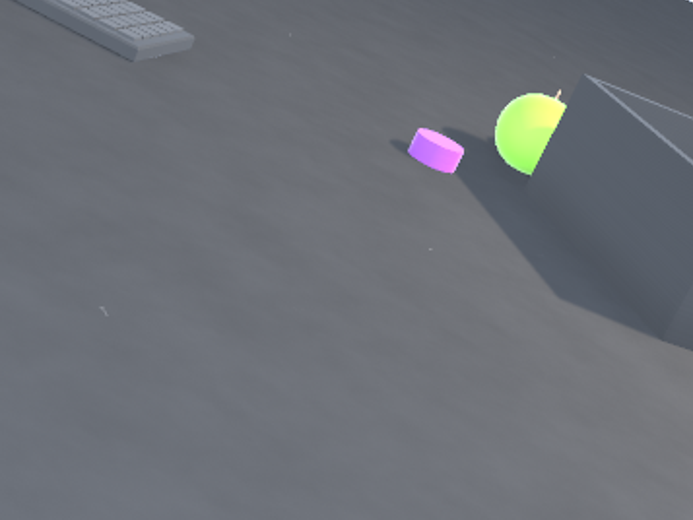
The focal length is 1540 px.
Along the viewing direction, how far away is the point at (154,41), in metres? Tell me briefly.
The camera is 1.27 meters from the point at (154,41).
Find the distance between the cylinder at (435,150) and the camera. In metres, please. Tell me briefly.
Roughly 1.35 meters from the viewpoint.
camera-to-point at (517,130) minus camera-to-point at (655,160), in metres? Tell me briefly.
0.21 meters more distance.
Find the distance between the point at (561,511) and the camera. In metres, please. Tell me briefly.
I'd say 0.80 meters.
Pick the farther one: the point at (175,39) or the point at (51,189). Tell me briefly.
The point at (175,39) is farther.
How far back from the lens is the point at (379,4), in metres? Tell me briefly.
About 2.04 meters.
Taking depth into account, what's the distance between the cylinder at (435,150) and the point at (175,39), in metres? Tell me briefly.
About 0.24 meters, straight-line.
